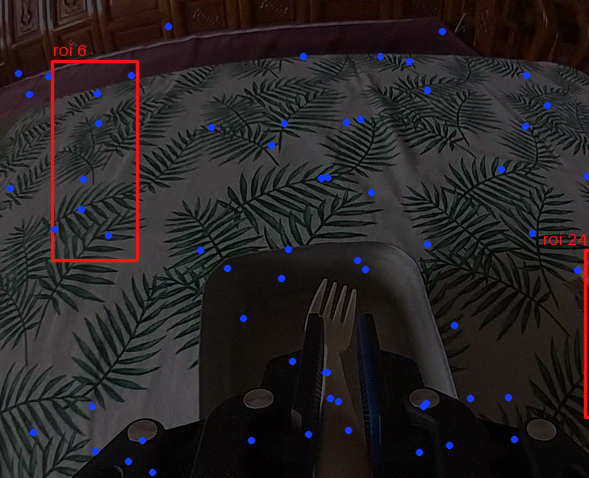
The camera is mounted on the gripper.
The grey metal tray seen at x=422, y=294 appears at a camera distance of 19.8 cm.
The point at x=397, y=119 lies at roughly 41.5 cm from the camera.
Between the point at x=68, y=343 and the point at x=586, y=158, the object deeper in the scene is the point at x=586, y=158.
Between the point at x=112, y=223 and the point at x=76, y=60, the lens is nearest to the point at x=112, y=223.
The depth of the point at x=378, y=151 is 37.5 cm.
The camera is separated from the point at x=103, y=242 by 31.2 cm.
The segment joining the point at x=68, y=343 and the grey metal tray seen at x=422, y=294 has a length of 25.6 cm.
